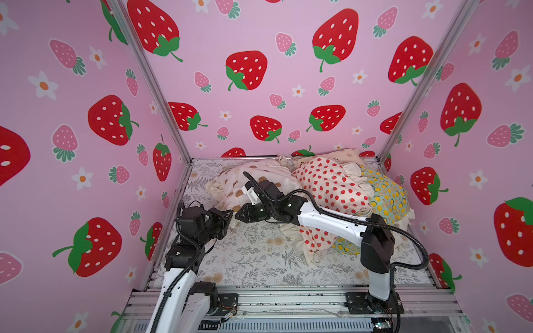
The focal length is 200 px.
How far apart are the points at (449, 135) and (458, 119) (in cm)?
6.3
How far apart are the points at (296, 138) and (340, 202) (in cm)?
54.6
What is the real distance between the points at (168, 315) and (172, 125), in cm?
89.1
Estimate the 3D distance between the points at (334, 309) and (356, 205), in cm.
39.3
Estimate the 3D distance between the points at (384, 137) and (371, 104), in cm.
24.7
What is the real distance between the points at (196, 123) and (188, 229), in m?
0.719
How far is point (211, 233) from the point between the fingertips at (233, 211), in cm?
14.9
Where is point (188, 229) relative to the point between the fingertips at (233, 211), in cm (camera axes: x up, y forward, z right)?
-1.4, -21.3, -8.0
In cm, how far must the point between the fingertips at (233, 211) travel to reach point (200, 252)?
23.2
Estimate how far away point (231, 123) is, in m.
1.090
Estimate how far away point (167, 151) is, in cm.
105.4
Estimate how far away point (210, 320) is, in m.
0.726
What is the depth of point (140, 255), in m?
0.853
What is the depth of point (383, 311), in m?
0.661
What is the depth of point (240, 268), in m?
0.845
